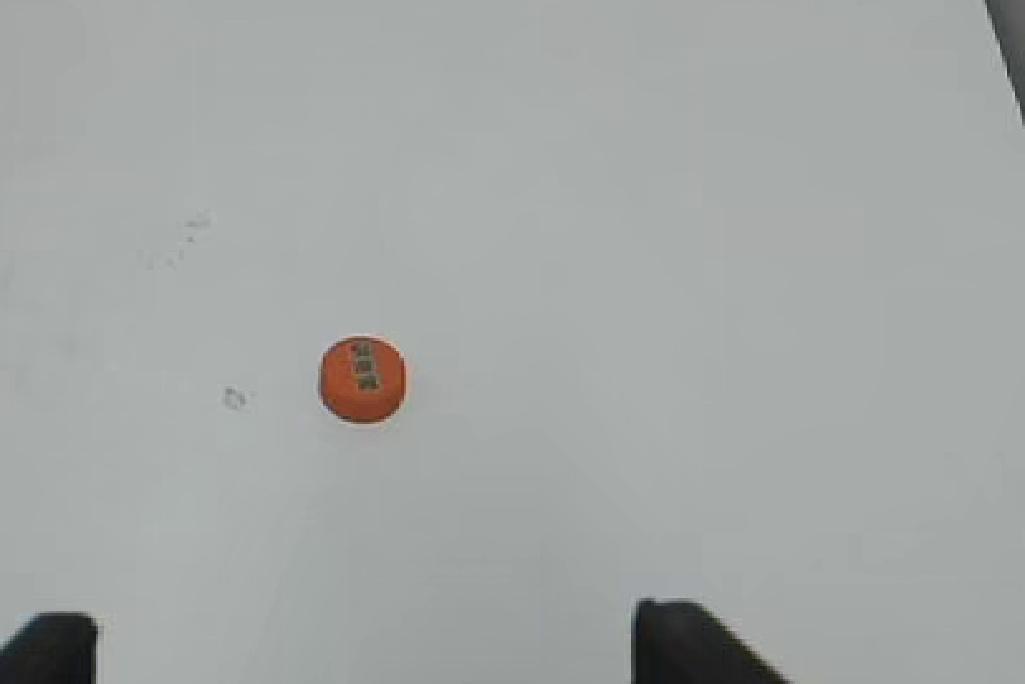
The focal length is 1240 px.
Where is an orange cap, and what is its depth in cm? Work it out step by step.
Position in the image: (364, 372)
Opposite edges: (363, 336), (363, 422)
Span in pixels = 422 - 336 = 86 px
Physical span ≈ 3.0 cm
Depth = focal length · physical span / span in pixels = 1240 · 3.0 / 86 = 43.3 cm
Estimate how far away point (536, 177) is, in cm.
49.9
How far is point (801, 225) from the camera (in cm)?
49.7
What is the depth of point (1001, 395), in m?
0.453
